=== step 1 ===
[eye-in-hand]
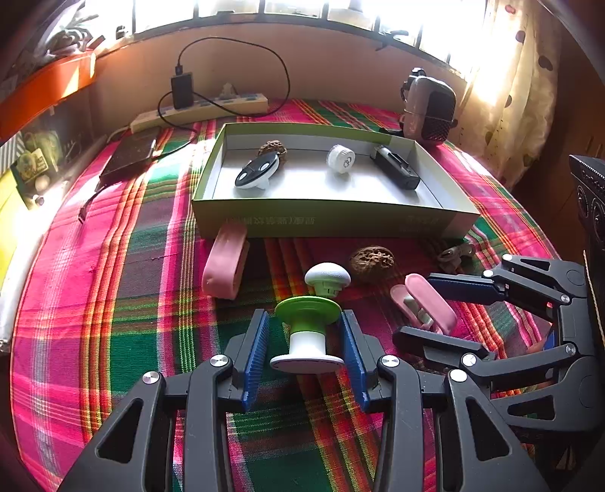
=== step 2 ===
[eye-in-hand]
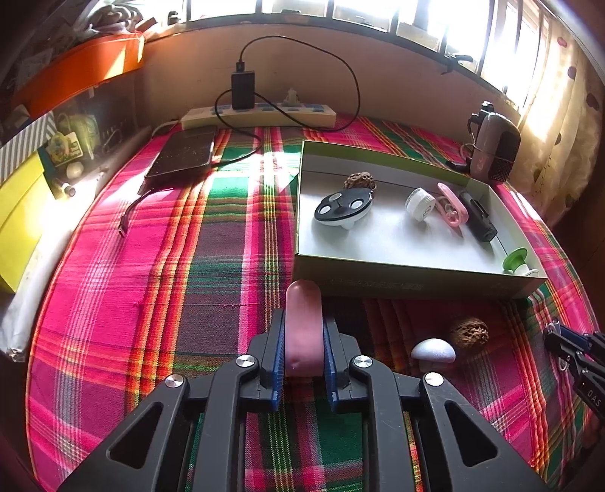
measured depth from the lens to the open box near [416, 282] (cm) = 12.5
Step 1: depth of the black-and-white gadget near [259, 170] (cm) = 17.9
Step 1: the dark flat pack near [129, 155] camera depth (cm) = 21.8
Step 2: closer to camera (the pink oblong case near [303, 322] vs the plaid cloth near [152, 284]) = pink oblong case
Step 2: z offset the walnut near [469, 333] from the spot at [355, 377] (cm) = 3.3
